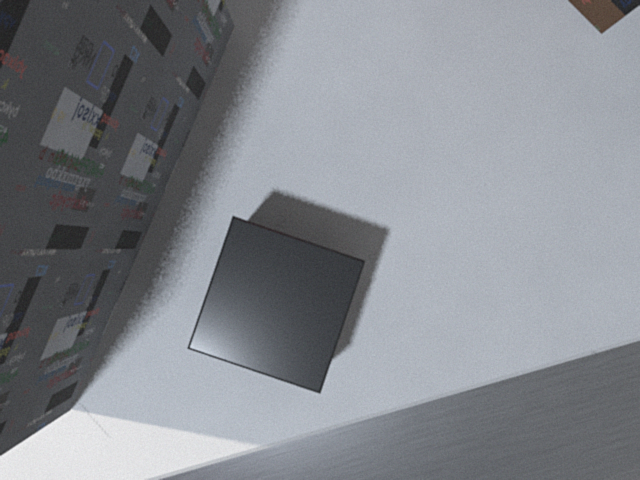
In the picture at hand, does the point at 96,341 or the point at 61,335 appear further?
the point at 96,341

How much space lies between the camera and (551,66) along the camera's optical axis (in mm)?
271

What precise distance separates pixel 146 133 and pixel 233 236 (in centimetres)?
4.2

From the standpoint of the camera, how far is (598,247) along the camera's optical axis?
10.64 inches

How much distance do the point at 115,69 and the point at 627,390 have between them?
892 mm

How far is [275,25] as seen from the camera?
27.1 cm

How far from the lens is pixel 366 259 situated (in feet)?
0.886

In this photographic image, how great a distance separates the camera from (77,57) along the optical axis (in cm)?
14.9

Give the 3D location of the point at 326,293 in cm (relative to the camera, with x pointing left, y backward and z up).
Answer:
(-0.2, -22.5, -1.7)

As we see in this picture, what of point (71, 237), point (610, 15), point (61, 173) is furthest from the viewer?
point (610, 15)

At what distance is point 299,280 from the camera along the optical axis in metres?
0.225

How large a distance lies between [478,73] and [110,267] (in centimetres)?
15.4

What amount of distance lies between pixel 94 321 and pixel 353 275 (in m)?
0.095

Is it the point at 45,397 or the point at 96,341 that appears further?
the point at 96,341

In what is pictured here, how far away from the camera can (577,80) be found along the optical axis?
0.889 feet

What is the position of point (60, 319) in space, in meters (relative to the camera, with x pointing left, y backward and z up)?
(0.078, -0.211, -0.024)

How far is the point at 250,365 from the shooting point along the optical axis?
0.225 metres
